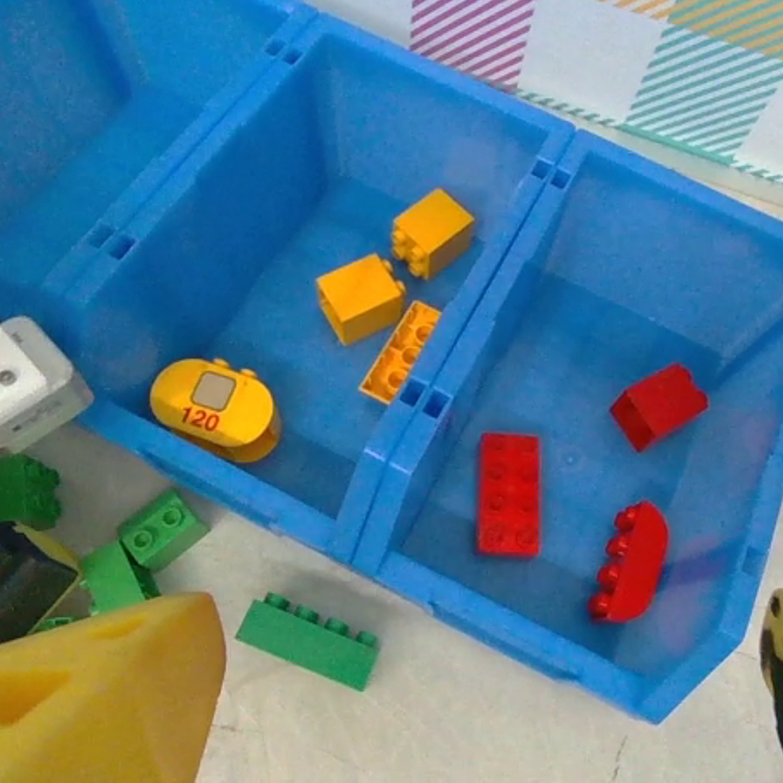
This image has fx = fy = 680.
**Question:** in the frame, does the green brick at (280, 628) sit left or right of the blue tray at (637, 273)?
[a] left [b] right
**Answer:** a

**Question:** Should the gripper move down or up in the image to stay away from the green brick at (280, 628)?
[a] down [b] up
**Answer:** b

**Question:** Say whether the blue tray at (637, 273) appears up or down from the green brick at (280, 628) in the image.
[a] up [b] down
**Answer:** a

